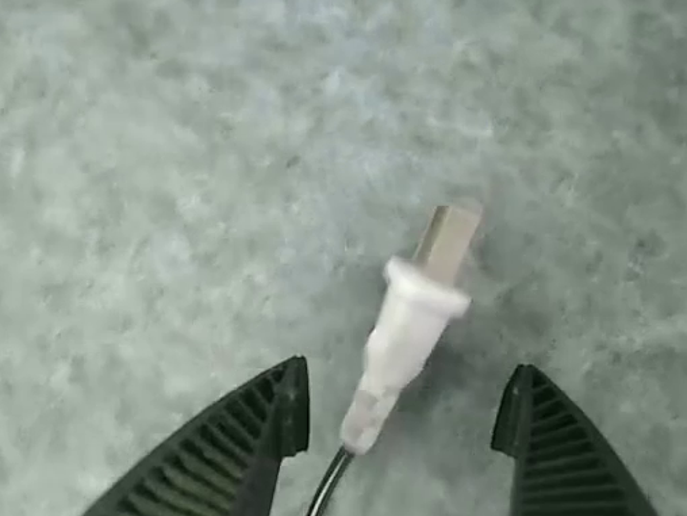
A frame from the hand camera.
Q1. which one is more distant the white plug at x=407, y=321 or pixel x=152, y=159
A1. Farther: pixel x=152, y=159

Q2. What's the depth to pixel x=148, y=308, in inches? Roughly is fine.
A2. Pixel x=148, y=308 sits about 6 inches away.

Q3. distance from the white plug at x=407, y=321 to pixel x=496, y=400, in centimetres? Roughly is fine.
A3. ~3 centimetres

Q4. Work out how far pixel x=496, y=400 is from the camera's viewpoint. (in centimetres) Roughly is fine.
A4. Roughly 14 centimetres from the viewpoint.

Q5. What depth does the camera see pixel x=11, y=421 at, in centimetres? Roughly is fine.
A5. Depth: 14 centimetres.

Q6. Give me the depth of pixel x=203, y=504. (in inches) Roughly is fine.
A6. I'd say 3 inches.

